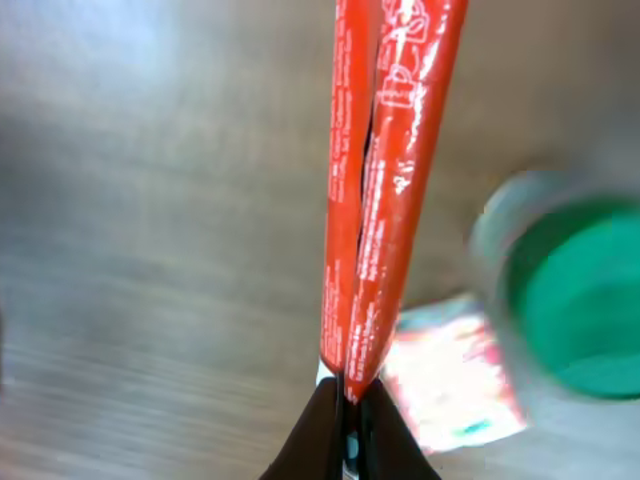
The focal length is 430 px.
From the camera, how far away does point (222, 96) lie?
21.1 centimetres

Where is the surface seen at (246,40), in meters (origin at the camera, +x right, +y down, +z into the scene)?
(-0.034, -0.092, 0.202)

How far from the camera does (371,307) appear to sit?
0.08 meters

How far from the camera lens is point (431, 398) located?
9.70 inches

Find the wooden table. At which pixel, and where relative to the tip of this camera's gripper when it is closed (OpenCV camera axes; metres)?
[144, 200], offset (-0.099, -0.055, 0.140)

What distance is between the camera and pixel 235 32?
20.1 cm

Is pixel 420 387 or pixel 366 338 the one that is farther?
pixel 420 387

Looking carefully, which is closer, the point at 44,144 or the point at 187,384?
the point at 44,144

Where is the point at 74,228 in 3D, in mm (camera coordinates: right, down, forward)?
(-134, -6, 247)

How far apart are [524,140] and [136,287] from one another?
0.722 feet

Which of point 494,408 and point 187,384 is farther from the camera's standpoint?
point 187,384

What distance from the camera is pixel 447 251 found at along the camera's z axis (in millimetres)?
217

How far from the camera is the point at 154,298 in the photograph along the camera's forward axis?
253mm

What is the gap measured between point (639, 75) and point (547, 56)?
41 millimetres

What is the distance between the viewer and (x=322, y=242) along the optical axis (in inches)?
8.89

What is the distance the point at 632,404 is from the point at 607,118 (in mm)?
161

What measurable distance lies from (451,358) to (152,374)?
179 millimetres

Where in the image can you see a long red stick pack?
(376, 200)

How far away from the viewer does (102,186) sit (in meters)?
0.24
